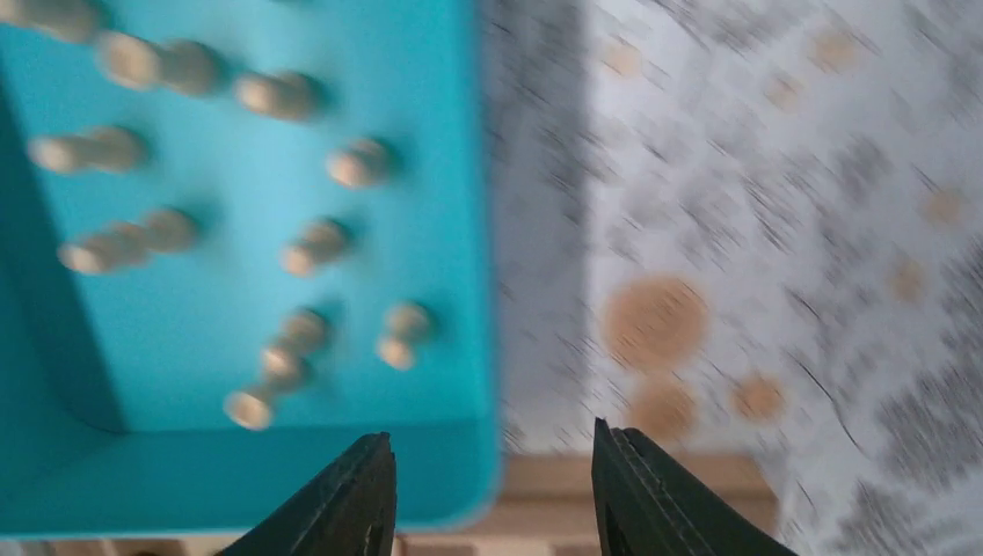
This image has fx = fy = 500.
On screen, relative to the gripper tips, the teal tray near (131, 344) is higher.
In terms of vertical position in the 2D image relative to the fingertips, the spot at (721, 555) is further down.
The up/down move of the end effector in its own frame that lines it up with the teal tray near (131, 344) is 3.5 centimeters down.
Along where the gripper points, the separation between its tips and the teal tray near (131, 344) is 9.1 centimeters.
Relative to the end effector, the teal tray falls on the left.
